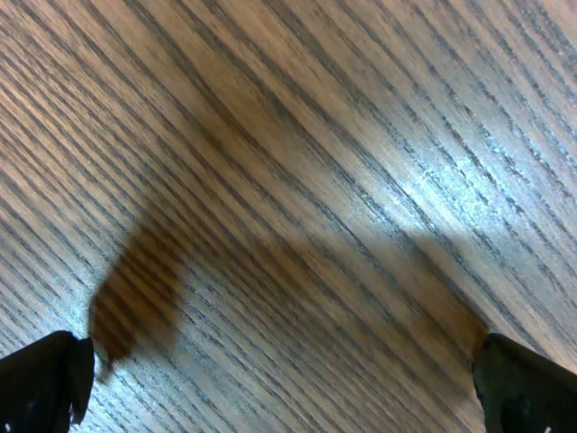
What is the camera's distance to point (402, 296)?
0.311 feet

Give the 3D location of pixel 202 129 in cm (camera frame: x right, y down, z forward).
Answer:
(-1.9, -1.9, 8.6)

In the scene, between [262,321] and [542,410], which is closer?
[542,410]

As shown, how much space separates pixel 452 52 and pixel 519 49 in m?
0.014

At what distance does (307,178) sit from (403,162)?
2.2 centimetres

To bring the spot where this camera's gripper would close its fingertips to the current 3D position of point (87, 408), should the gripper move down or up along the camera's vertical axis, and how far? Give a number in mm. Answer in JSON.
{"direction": "down", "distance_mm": 18}

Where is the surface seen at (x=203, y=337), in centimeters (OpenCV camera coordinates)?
(-2.1, 3.0, 9.7)

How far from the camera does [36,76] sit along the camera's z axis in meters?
0.085

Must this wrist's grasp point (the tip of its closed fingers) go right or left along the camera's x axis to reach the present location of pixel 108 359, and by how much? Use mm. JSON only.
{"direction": "left", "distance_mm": 41}

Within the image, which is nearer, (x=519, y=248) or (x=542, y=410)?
(x=542, y=410)

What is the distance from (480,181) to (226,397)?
82 mm

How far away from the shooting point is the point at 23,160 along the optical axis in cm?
8.8

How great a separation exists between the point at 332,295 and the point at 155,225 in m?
0.045

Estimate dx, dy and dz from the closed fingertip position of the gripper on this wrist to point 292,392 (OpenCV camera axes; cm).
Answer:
(0.6, 1.2, 0.6)

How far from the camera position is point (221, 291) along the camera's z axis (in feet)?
0.309

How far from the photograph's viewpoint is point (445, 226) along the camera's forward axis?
0.299ft

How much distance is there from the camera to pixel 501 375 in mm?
81

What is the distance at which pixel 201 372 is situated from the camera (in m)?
0.099

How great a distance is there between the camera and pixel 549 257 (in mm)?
93

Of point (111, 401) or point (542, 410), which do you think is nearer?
point (542, 410)

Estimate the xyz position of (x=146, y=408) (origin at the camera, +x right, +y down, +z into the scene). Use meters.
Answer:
(-0.038, 0.051, 0.102)

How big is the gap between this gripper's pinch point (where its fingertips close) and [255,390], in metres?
0.013

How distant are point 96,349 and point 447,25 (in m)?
0.112

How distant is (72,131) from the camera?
0.285ft
